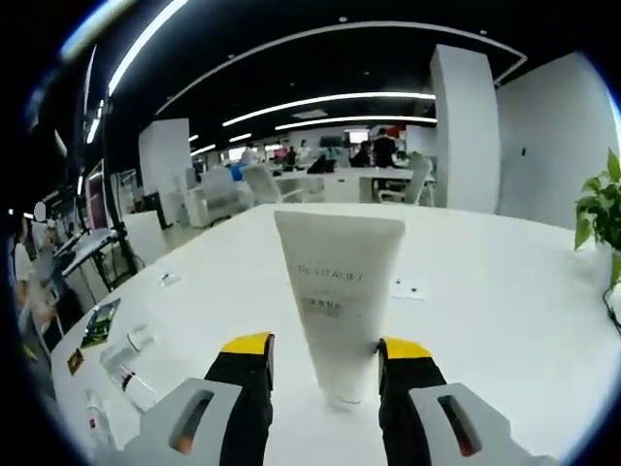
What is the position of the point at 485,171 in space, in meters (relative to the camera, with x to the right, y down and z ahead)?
(1.980, -0.882, 1.811)

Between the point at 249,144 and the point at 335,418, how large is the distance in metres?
5.82

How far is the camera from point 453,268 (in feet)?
1.18

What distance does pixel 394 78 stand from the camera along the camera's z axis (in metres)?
2.80

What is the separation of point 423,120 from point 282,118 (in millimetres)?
3583

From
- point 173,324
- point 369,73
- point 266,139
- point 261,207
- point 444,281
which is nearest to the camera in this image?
point 173,324

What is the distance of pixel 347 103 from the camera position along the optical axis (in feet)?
13.90

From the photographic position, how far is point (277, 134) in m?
4.76

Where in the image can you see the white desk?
[505, 320]

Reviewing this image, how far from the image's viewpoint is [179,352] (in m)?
0.21

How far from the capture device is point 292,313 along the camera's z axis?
29.5 cm

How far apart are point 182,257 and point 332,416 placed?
56.3 centimetres

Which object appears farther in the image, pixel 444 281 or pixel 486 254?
pixel 486 254

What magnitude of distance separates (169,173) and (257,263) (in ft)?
14.79

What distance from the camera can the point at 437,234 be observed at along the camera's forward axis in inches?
20.55

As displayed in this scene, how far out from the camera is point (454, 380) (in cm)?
15.5

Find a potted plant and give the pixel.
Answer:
[602,208]

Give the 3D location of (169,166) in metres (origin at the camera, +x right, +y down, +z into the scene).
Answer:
(-3.300, -1.650, 3.247)

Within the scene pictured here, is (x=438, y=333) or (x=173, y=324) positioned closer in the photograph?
(x=438, y=333)
